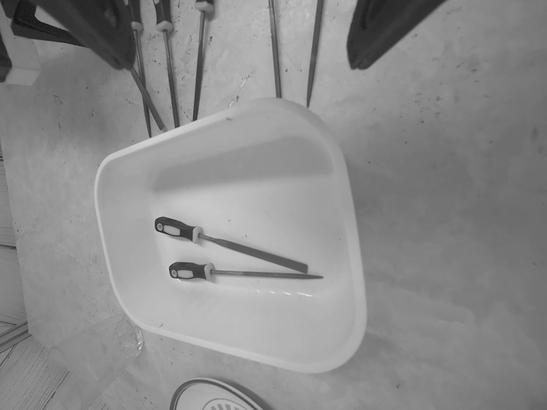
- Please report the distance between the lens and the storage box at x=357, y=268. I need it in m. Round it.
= 0.12
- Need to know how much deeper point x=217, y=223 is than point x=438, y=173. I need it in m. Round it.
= 0.08
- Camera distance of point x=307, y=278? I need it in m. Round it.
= 0.20
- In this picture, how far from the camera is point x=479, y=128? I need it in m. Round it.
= 0.15
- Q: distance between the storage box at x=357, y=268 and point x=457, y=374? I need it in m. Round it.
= 0.12
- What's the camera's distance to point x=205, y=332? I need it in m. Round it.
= 0.19
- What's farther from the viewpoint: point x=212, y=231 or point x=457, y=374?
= point x=212, y=231
